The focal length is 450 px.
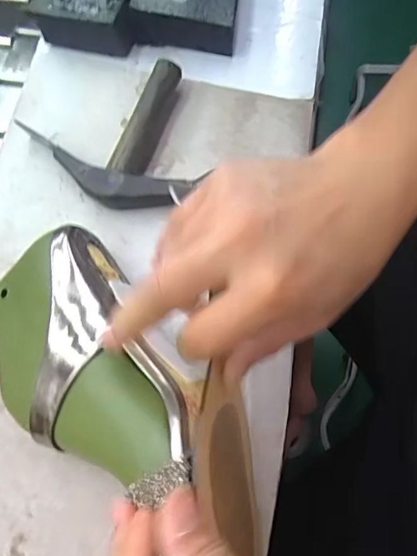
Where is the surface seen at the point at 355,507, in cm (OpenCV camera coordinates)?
(16.5, 25.4, 47.4)

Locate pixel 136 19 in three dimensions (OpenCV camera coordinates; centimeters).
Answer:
(-5.5, -21.5, 39.8)

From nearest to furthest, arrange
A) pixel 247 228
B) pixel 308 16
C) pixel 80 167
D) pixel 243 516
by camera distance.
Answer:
pixel 247 228
pixel 243 516
pixel 80 167
pixel 308 16

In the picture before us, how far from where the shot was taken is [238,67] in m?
0.410

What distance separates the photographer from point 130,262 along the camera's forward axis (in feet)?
1.159

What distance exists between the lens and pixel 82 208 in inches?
14.55

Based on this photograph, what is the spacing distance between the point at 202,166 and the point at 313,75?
0.134 m

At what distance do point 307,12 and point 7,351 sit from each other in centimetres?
38.5

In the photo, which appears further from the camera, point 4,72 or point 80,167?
point 4,72

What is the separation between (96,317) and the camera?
0.888ft

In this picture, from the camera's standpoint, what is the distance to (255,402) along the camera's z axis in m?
0.297

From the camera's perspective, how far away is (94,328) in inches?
10.50

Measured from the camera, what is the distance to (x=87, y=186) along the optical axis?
0.352 metres

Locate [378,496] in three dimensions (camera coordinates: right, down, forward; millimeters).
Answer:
(190, 243, 471)

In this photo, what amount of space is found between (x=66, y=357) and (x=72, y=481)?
0.086m

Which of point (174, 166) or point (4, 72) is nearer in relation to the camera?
point (174, 166)

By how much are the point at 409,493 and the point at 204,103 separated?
1.468ft

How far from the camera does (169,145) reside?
15.12 inches

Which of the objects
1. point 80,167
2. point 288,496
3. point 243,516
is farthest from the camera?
point 288,496

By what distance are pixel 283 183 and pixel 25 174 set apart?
0.251 meters

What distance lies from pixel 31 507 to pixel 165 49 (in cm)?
37.5

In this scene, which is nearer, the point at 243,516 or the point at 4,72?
the point at 243,516

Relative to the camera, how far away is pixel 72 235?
30.4 cm
